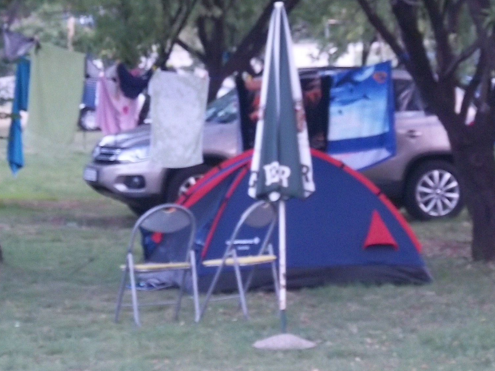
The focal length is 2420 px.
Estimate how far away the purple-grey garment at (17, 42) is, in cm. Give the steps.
Edge pixels: (3, 42), (35, 42)
Real span ≈ 27.0 cm
Apparent span = 35 − 3 = 32 px
Depth = focal length × real span / apparent span = 2420 × 27.0 / 32 = 2041.9 cm
